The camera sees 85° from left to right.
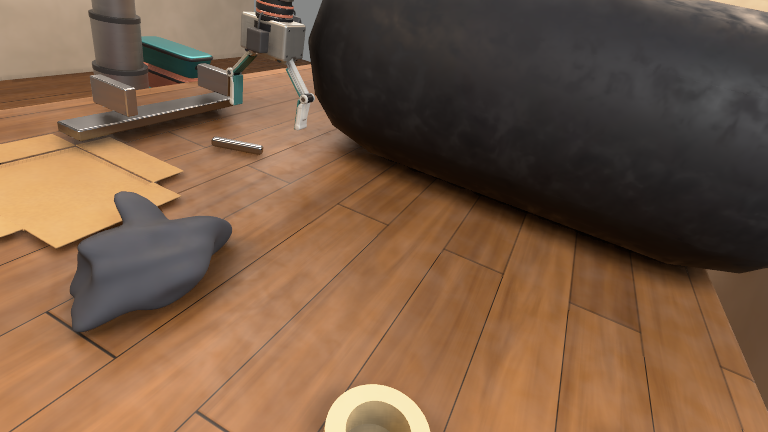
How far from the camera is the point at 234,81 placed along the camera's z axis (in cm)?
80.8

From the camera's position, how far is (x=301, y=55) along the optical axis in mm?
761

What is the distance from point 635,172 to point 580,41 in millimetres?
204

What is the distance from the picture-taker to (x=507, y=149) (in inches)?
26.55

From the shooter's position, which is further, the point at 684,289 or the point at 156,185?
the point at 684,289

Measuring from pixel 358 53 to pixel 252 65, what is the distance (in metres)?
4.609

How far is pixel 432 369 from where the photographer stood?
45.8 centimetres

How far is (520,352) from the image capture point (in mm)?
507

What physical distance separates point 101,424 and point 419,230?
48.9cm

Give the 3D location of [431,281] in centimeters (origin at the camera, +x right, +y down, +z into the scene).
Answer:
(6.7, 9.3, 59.2)

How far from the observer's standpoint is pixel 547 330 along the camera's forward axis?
552 mm

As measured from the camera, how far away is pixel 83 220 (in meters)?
0.543

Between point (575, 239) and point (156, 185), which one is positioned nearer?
point (156, 185)

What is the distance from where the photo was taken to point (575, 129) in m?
0.609

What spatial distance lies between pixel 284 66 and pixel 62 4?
7.465 feet

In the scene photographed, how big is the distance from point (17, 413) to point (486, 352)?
1.463 ft

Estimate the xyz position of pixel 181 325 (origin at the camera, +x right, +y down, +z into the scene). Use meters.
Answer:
(-0.214, 0.116, 0.442)

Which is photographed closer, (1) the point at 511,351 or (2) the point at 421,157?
(1) the point at 511,351

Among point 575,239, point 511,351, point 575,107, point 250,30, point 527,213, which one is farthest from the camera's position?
point 527,213

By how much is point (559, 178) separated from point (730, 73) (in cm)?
24.5

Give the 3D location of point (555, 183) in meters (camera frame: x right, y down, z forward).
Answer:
(0.275, -0.052, 0.671)

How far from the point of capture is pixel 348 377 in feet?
1.403

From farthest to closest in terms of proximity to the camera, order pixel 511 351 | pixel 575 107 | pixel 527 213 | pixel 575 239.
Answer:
pixel 527 213 → pixel 575 239 → pixel 575 107 → pixel 511 351
